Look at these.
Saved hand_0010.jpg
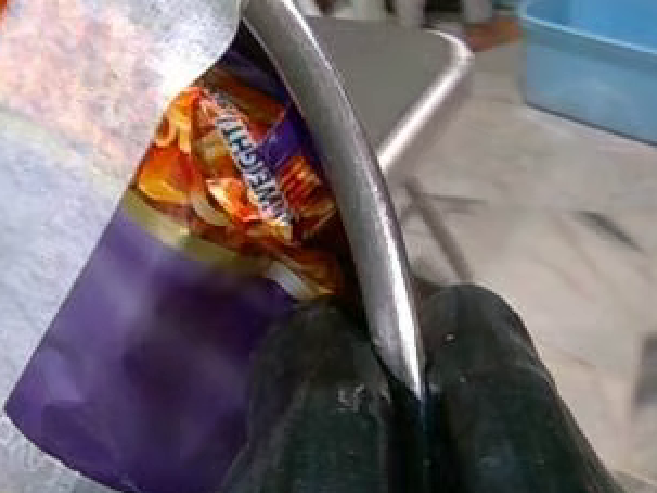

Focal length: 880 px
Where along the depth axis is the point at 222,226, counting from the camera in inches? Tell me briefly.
That's 3.9 inches.

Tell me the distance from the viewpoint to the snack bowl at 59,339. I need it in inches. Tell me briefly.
Looks like 4.3 inches.

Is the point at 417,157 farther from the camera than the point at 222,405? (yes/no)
yes

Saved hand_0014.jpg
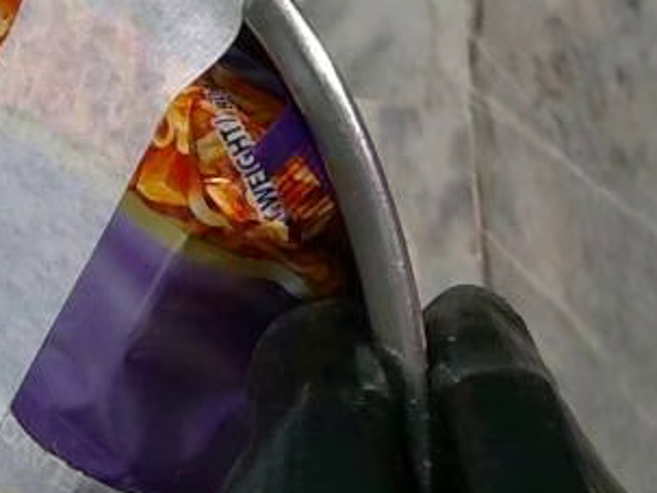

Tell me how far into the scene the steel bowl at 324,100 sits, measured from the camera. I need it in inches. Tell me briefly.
3.5 inches from the camera.

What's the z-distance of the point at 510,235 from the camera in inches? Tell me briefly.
Close to 37.6 inches.

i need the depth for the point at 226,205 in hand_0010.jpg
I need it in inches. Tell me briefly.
3.9 inches or so.

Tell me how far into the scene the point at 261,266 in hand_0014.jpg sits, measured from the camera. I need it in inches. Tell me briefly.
Approximately 3.9 inches.

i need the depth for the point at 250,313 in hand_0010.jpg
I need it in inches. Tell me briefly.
Roughly 4.2 inches from the viewpoint.

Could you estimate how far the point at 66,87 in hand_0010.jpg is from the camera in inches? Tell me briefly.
Roughly 4.3 inches from the viewpoint.

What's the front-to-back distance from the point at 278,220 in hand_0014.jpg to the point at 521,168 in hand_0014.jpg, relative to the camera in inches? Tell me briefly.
Roughly 35.6 inches farther from the camera.

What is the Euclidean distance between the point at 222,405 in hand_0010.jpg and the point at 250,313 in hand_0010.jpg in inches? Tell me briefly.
0.5 inches

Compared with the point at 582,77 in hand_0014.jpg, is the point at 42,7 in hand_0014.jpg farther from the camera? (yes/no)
no

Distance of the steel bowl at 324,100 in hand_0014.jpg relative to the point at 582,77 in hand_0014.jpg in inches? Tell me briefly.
Just about 41.1 inches.

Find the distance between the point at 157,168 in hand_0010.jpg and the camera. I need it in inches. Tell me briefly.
I'd say 3.9 inches.

